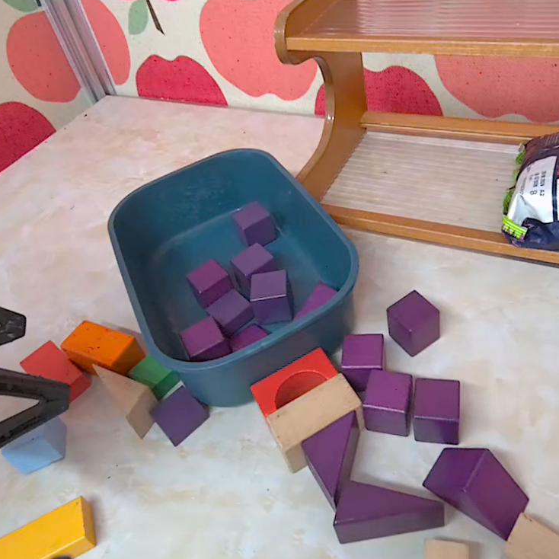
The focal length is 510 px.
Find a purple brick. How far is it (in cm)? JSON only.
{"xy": [468, 480], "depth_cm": 29.4}
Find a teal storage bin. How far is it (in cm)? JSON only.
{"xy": [169, 226], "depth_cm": 52.7}
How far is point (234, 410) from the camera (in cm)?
38.7
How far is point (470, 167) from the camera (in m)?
0.548
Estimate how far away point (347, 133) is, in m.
0.582
